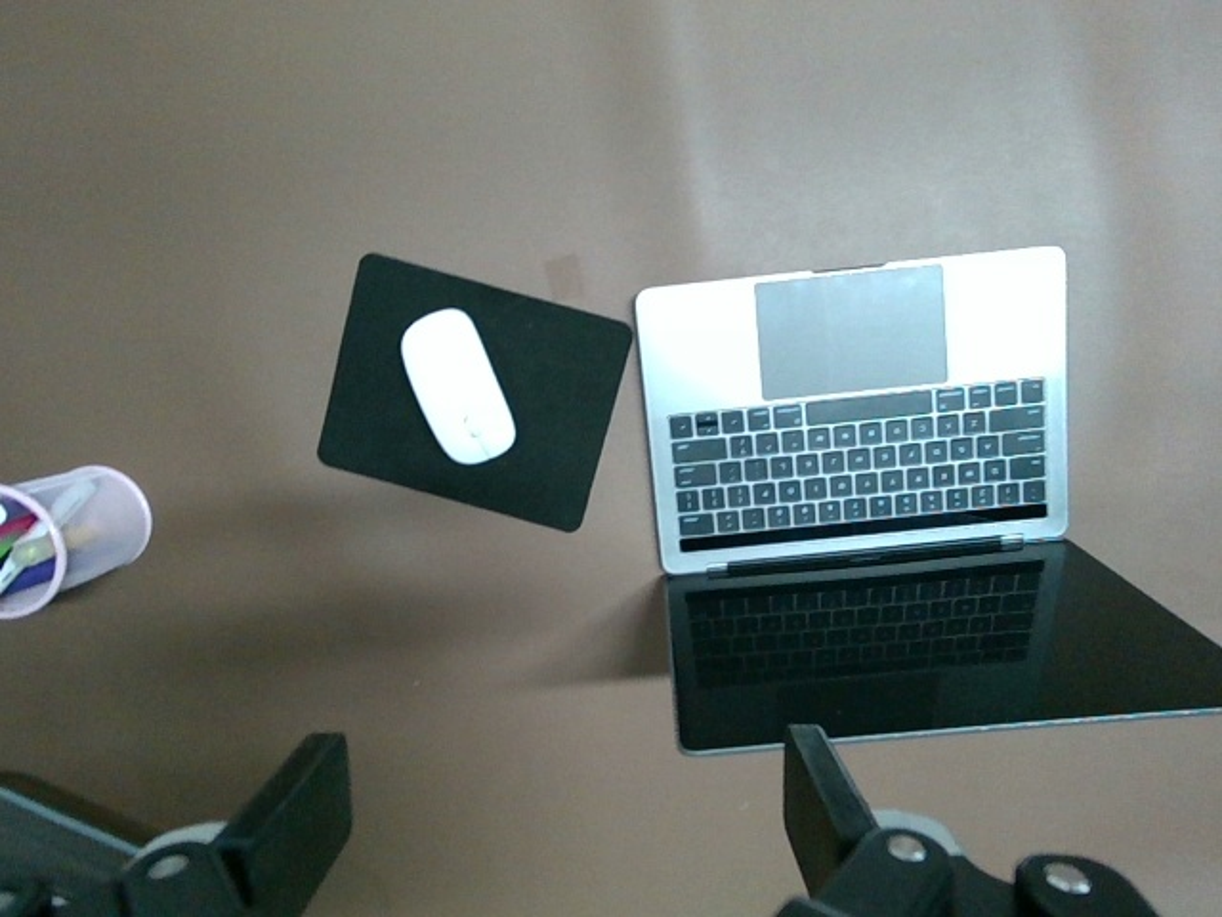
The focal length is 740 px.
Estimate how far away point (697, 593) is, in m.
0.533
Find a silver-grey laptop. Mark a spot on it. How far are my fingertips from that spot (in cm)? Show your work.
Where the fingertips would meet: at (570, 746), depth ≈ 16.4 cm
Silver-grey laptop: at (863, 411), depth ≈ 53.2 cm
Forward = object depth - fingertip depth = 53.2 - 16.4 = 36.8 cm
Right of the fingertips ≈ 18.8 cm
Down from the fingertips ≈ -10.2 cm
Straight-line distance = √(forward² + right² + down²) = √(36.8² + 18.8² + (-10.2)²) = 42.6 cm
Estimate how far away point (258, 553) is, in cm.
57.0
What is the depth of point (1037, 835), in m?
0.585
